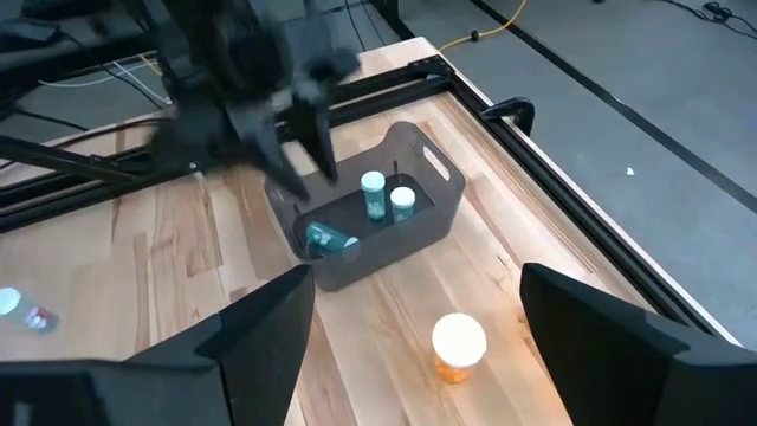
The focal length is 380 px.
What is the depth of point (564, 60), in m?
2.138
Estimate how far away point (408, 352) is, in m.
0.377
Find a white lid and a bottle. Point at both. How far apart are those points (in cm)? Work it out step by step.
White lid: pixel (458, 336), depth ≈ 32.0 cm
Bottle: pixel (371, 181), depth ≈ 43.4 cm
Gap in the image plane ≈ 15.9 cm
Depth gap = 43.4 - 32.0 = 11.4 cm
Distance = sqrt(gap in the image plane^2 + depth gap^2) = sqrt(15.9^2 + 11.4^2) = 19.6 cm
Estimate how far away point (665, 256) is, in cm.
137.0
